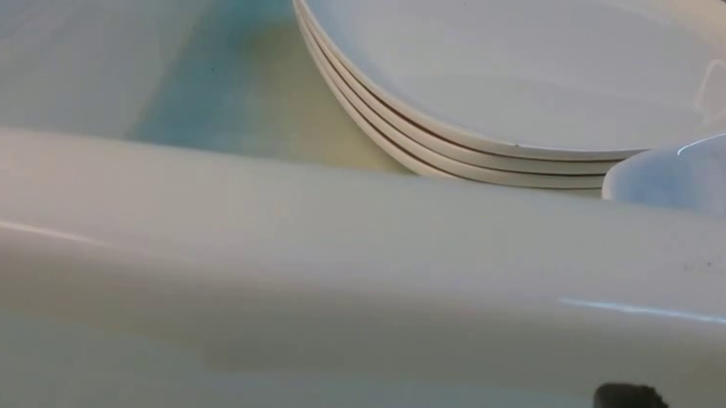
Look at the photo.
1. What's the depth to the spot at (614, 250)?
14.3 centimeters
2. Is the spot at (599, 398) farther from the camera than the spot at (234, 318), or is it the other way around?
the spot at (234, 318)
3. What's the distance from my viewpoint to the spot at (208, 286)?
13.5 centimeters
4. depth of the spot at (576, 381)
14.6 centimeters
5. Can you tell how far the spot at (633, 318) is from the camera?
13.4 centimeters
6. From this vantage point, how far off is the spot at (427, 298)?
13.4 centimeters
